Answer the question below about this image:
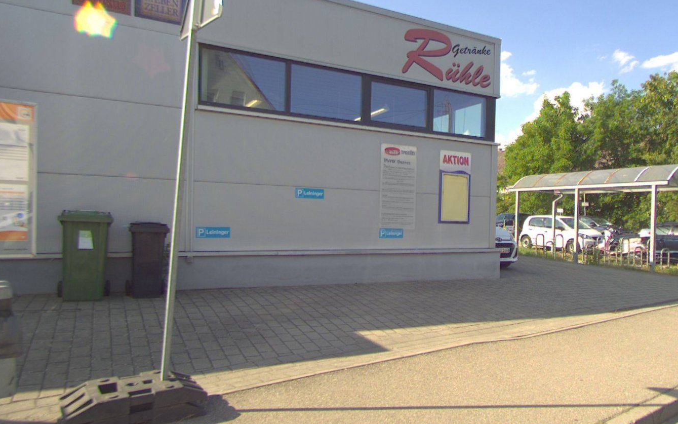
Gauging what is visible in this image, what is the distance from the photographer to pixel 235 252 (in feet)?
25.3

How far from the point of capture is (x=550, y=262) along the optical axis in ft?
45.5

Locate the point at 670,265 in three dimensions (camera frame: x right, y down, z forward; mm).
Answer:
(9723, 1490, 13979)

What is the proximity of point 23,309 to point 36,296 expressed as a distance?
0.95 meters

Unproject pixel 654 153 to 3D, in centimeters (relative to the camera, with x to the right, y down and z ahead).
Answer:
(2105, -377, 3204)

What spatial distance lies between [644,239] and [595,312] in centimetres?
975

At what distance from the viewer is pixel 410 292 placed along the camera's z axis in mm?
7904

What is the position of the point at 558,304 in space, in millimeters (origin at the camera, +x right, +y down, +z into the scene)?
(3578, 1448, 7893)

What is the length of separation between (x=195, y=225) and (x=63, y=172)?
70.0 inches

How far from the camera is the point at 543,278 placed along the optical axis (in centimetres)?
998

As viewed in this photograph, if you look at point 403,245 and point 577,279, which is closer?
point 403,245

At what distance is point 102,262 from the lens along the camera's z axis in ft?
21.0

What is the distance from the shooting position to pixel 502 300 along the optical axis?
7803 millimetres

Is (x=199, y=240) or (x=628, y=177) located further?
(x=628, y=177)

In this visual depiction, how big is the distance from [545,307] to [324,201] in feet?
12.8

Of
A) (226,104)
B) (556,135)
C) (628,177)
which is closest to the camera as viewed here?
(226,104)

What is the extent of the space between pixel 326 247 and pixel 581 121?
113 feet

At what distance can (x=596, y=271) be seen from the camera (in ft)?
38.9

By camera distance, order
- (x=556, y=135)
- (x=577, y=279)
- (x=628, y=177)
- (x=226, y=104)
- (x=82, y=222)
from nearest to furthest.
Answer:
(x=82, y=222) → (x=226, y=104) → (x=577, y=279) → (x=628, y=177) → (x=556, y=135)

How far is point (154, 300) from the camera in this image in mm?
6438

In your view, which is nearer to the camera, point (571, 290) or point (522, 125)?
point (571, 290)

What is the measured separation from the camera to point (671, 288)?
386 inches

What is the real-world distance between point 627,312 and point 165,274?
697 cm
